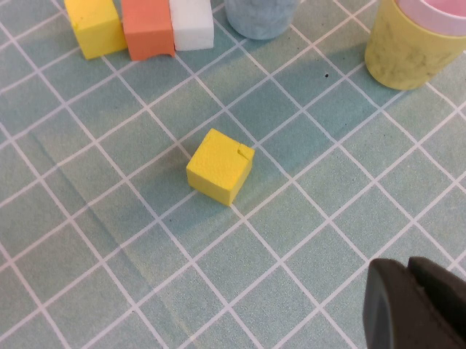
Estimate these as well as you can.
Relative to the yellow block at [219, 167], the pink cup at [439, 16] is on the right in the image.
Along the image's vertical axis, the yellow block at [219, 167] is displaced from the yellow cup at [405, 54] in this direction: down.
the way the yellow cup at [405, 54] has to move sideways to be horizontally centred in the shot: left.
